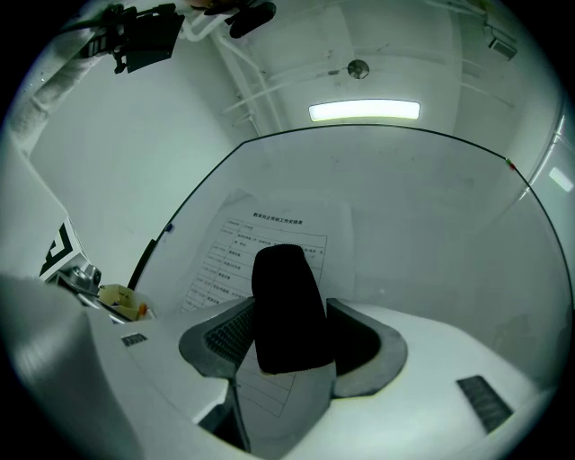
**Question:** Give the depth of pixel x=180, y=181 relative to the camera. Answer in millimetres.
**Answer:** 1192 millimetres.

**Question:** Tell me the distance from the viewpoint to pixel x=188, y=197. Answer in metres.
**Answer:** 0.407 metres.

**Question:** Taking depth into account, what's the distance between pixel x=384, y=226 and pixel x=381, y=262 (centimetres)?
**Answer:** 5.1 centimetres.

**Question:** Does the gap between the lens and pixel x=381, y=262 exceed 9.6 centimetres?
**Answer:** Yes.

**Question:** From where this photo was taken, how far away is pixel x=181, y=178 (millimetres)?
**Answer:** 1193 millimetres.

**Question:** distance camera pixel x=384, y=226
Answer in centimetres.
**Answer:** 15.6 centimetres.

